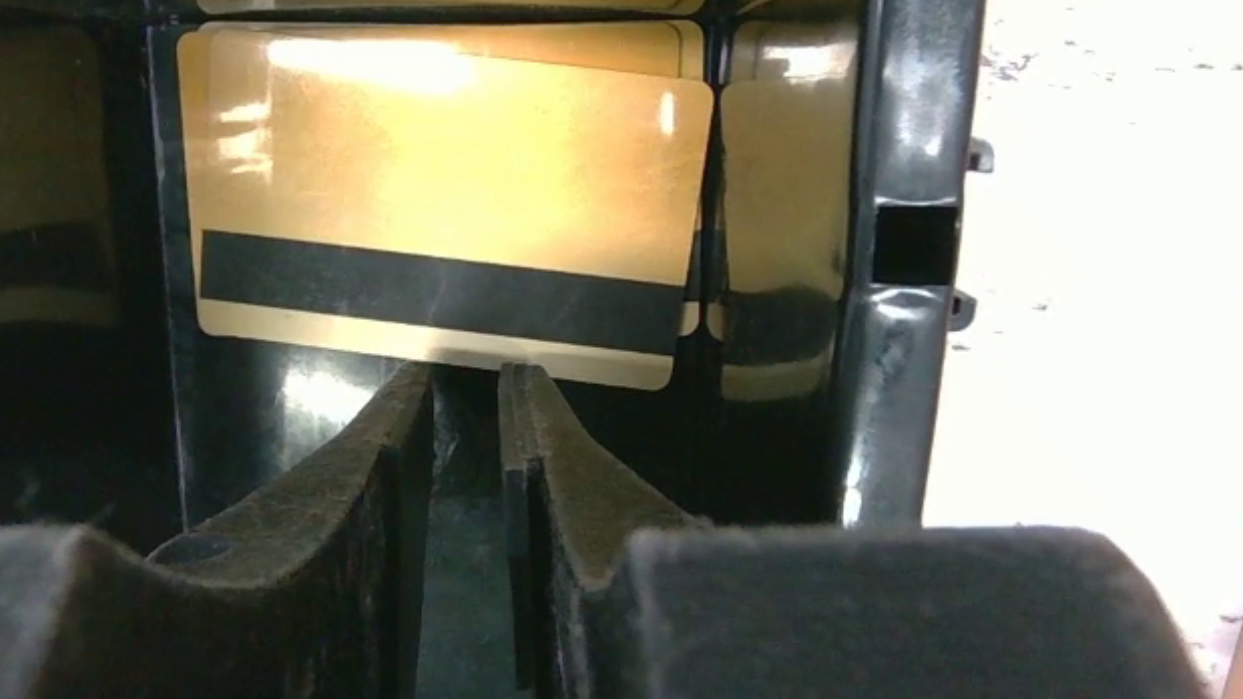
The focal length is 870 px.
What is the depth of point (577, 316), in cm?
15.1
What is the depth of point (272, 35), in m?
0.144
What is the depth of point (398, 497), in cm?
9.7
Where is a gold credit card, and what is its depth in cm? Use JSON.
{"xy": [446, 191], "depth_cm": 14.8}
